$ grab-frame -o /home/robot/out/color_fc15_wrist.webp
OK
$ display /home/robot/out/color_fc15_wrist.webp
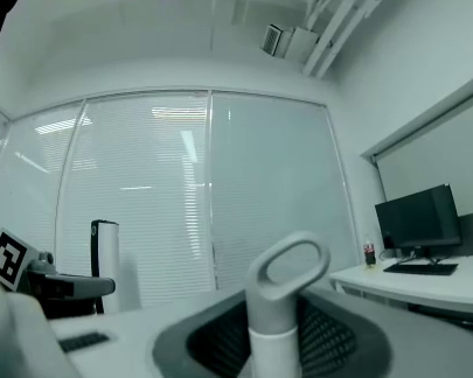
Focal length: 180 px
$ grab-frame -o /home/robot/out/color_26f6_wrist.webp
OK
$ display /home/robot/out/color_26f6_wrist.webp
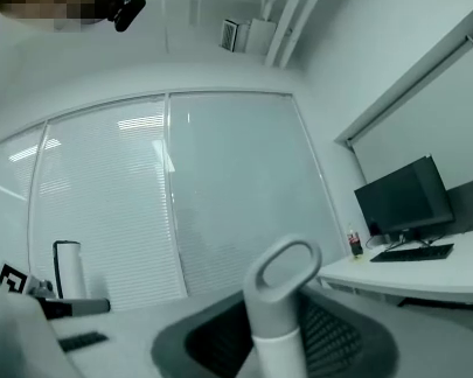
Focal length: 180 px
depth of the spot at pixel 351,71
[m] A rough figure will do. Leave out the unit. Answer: 1.1
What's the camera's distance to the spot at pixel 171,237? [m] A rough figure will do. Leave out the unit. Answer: 1.1
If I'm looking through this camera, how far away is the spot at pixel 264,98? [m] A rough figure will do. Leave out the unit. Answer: 1.6
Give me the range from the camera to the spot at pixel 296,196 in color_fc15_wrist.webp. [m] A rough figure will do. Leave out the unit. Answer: 1.3
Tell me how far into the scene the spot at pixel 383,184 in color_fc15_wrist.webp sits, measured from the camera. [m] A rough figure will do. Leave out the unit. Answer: 1.3
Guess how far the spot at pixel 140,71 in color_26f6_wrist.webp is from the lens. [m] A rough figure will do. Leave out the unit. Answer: 1.5
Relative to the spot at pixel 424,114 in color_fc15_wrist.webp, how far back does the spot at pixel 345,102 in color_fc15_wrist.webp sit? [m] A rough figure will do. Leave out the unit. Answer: 0.9
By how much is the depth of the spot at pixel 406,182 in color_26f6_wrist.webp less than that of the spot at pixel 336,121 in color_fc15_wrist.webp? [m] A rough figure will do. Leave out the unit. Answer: 0.9
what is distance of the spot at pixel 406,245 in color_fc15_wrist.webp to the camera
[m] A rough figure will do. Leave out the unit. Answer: 0.8
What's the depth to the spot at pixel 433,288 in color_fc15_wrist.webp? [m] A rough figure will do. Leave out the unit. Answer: 0.4
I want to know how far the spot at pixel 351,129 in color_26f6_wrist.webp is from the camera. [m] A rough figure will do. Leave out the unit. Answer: 1.3
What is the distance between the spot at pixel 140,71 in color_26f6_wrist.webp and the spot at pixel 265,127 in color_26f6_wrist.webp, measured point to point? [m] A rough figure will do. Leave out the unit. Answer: 1.3
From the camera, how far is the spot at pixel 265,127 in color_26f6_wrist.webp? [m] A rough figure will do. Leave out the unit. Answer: 1.4
